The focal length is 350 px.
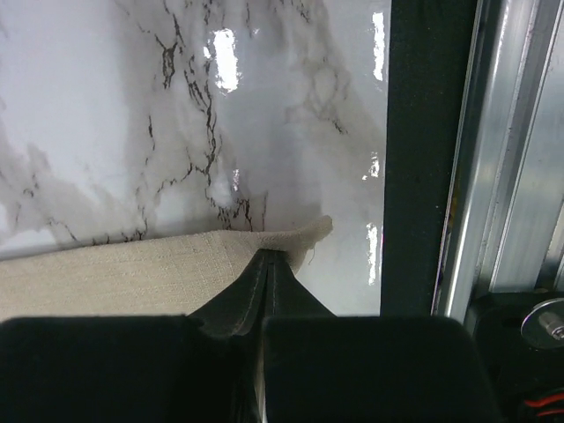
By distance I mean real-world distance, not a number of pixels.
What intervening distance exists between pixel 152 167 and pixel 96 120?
28 mm

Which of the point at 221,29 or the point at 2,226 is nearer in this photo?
the point at 221,29

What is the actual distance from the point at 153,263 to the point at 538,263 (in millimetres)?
180

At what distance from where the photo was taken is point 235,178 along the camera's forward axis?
0.146 m

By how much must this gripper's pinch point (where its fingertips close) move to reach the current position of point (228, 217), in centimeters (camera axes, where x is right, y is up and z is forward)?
(-1.9, 1.8, 0.5)

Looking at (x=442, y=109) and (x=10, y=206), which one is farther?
(x=10, y=206)

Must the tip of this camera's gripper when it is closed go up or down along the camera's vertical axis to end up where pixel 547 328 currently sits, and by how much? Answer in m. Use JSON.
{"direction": "down", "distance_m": 0.036}

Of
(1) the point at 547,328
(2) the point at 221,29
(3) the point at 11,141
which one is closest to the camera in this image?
(2) the point at 221,29

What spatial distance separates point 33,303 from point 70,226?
5.0 centimetres

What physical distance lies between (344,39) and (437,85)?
0.040m

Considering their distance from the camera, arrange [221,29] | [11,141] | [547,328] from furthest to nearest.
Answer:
[547,328] → [11,141] → [221,29]

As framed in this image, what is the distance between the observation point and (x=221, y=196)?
0.150 meters

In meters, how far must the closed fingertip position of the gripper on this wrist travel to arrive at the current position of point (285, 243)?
0.010

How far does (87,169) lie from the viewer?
0.147 m

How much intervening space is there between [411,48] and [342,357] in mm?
126

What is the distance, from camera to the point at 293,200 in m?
0.149

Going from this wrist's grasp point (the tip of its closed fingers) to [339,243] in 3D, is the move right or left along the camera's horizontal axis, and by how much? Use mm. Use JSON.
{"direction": "right", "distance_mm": 31}

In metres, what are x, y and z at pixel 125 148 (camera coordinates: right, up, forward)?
(-0.066, 0.027, 0.142)

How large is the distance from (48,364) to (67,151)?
137 millimetres

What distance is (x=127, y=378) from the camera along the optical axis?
0.101 ft

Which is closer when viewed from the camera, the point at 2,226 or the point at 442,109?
the point at 442,109

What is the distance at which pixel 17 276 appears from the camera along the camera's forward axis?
167mm

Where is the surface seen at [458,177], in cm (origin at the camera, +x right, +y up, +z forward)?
(7.4, 1.5, 14.7)

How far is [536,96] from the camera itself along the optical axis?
126 millimetres

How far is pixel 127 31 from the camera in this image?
12.4cm

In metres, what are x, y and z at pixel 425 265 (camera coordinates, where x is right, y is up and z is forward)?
(0.068, -0.025, 0.166)

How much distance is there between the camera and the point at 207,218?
15.5 cm
